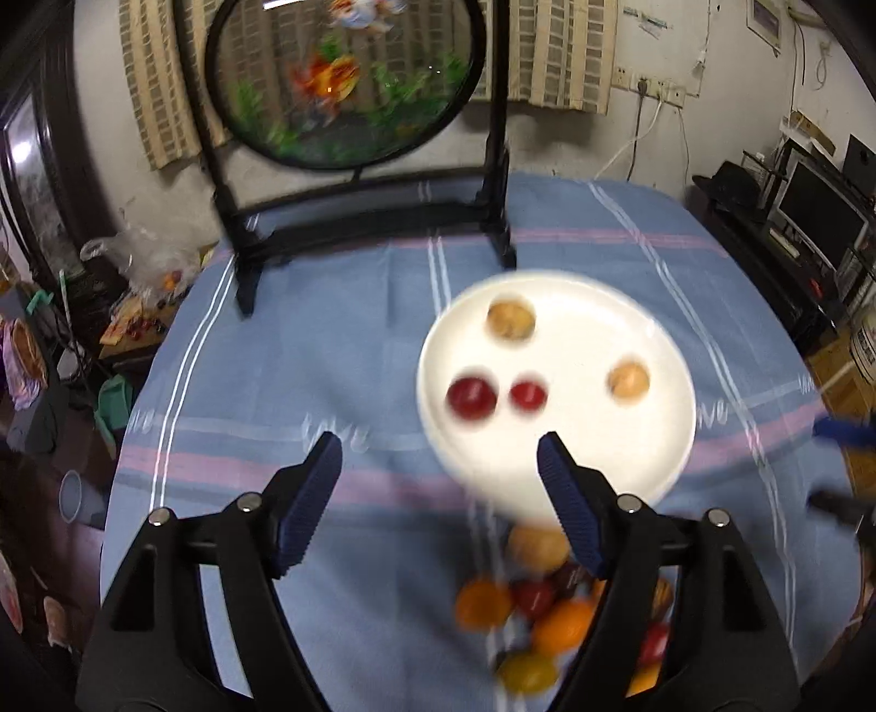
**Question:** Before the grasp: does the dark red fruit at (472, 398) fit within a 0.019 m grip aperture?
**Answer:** Nope

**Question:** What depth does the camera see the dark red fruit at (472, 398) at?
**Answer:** 0.246 m

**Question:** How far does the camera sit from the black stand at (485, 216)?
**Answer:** 0.417 m

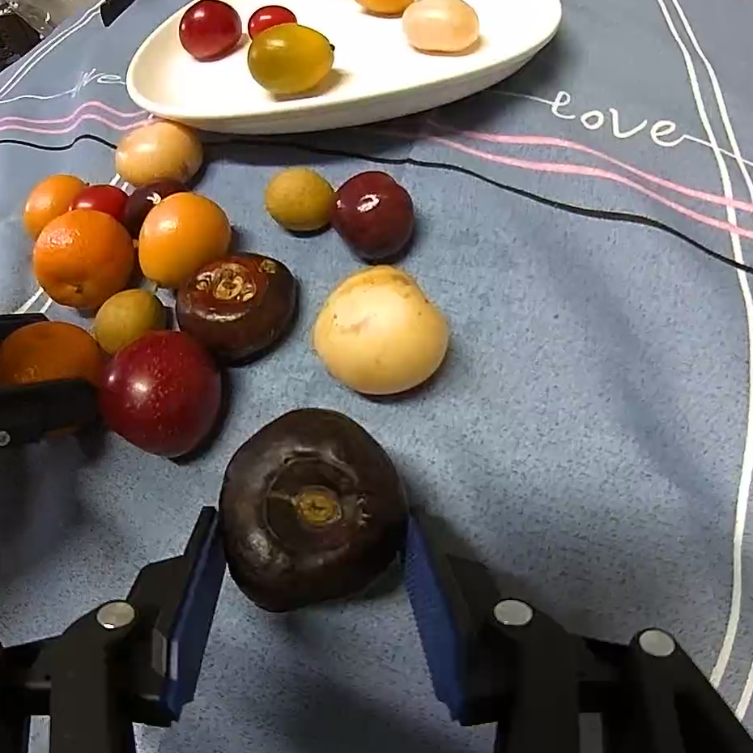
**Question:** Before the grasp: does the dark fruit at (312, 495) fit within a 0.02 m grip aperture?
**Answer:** Nope

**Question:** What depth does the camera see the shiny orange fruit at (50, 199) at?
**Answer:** 0.208 m

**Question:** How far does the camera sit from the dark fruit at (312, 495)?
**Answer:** 0.110 m

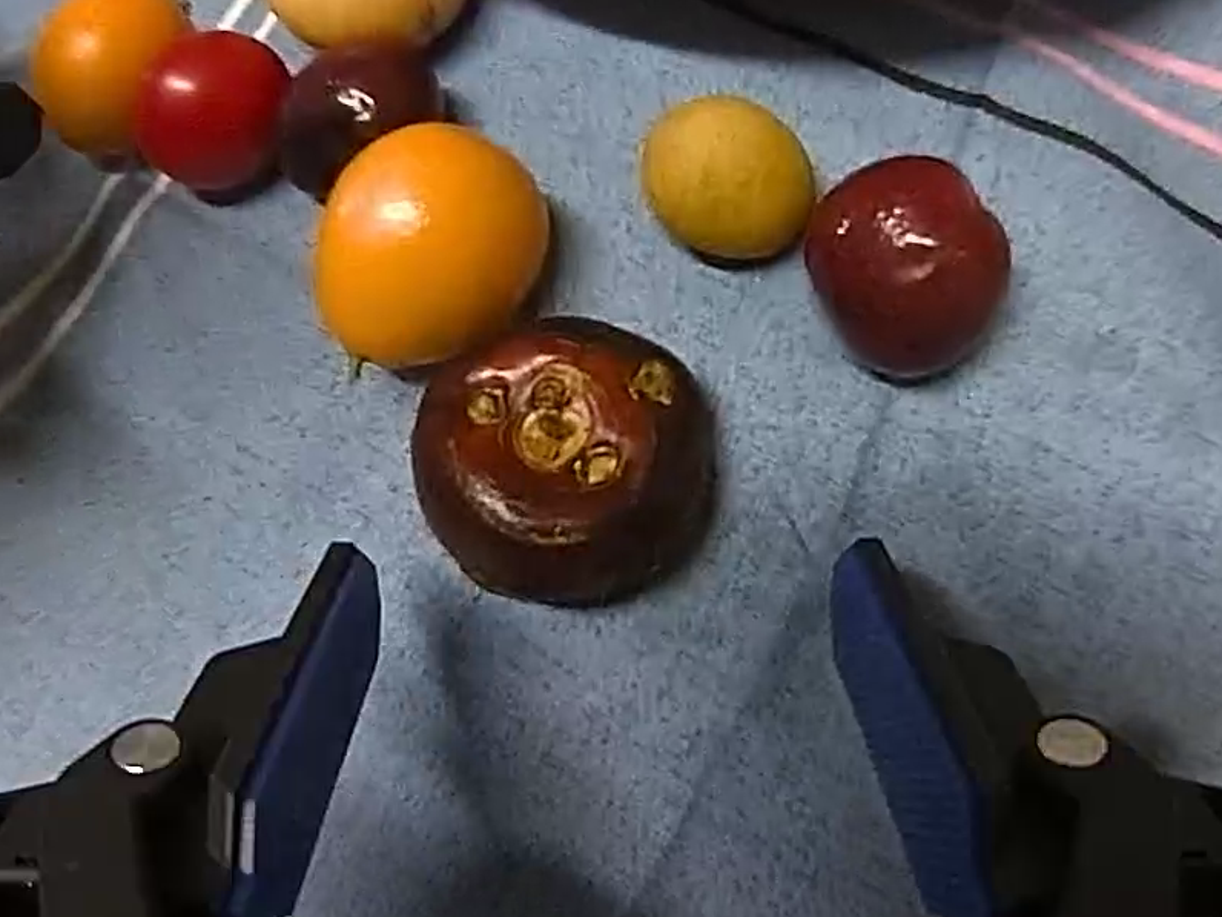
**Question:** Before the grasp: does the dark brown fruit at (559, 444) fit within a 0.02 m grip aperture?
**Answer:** Nope

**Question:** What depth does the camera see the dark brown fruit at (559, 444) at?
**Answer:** 0.126 m

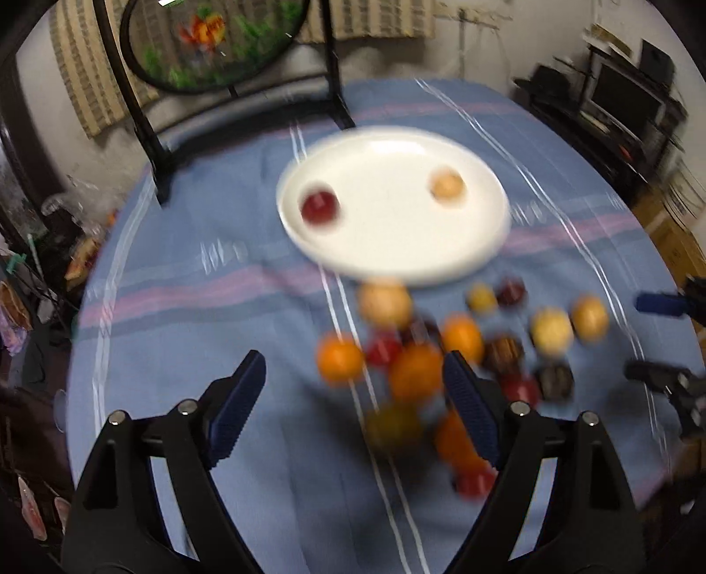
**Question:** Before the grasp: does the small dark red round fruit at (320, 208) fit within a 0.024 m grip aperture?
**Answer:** Nope

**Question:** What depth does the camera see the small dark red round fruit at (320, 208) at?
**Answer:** 0.261 m

